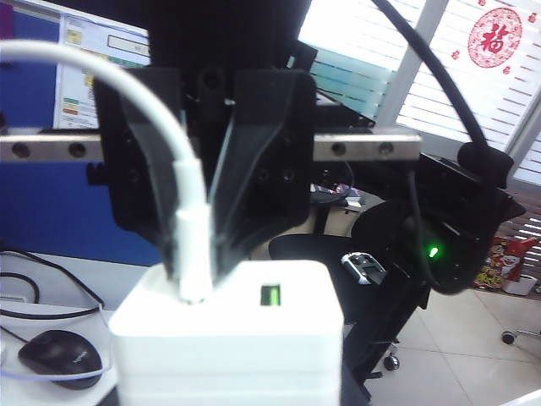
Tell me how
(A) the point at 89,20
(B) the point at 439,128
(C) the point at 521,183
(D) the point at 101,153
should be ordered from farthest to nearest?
(C) the point at 521,183, (B) the point at 439,128, (A) the point at 89,20, (D) the point at 101,153

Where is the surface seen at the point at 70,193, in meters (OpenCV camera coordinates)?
(-0.374, -0.019, 0.697)

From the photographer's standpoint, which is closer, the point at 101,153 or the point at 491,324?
the point at 101,153

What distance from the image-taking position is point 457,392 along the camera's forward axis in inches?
66.17

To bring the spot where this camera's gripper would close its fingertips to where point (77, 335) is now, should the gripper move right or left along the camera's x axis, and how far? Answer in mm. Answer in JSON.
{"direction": "left", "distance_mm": 267}

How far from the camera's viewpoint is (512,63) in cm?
188.1

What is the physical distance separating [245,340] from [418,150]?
13.4 cm

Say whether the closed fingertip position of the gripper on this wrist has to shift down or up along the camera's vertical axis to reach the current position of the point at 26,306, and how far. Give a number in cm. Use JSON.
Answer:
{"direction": "down", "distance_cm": 11.9}

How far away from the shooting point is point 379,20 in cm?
170.4

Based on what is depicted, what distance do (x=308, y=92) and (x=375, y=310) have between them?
1.288 feet

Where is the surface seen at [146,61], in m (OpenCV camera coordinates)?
(-0.206, -0.224, 0.606)

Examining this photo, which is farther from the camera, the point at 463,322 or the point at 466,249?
the point at 463,322

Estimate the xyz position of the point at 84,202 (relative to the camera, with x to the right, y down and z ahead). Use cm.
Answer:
(-35.7, -0.3, 71.0)

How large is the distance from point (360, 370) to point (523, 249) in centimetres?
254.7

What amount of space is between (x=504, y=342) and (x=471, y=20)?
167.5cm

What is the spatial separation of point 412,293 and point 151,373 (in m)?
0.42

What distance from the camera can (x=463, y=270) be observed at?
403 millimetres

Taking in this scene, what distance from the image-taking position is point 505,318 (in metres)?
2.35

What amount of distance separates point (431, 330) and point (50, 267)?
1863 millimetres

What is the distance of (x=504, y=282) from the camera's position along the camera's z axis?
104.09 inches

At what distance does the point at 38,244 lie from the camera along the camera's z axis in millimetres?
735

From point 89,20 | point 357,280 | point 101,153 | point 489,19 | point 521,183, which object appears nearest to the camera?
point 101,153

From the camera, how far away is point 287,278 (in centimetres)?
8.5

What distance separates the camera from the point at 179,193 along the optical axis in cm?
8.5

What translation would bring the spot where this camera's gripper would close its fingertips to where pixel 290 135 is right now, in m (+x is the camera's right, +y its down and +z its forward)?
(0.014, -0.064, 0.049)

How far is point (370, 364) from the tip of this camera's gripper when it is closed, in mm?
444
